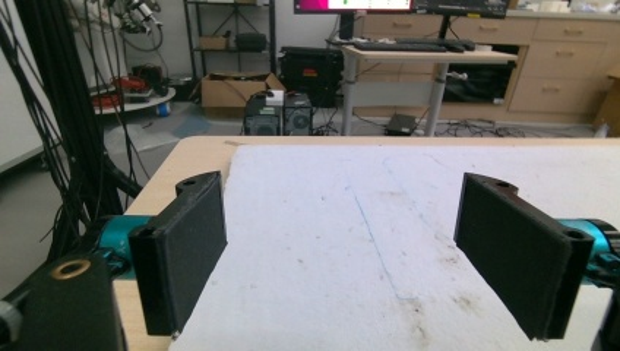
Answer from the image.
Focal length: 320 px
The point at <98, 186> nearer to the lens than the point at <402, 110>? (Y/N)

Y

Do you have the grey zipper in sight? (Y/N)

N

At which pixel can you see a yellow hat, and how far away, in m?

no yellow hat in this image

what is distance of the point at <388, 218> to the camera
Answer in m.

~0.29 metres

